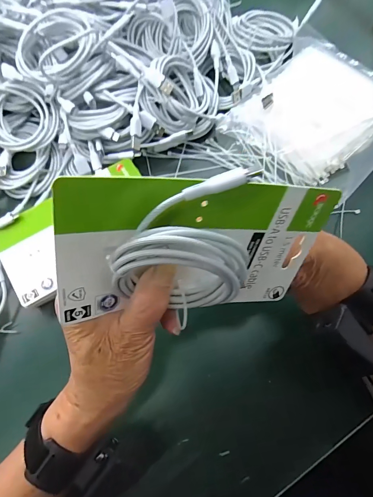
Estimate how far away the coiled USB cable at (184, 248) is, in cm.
18.4
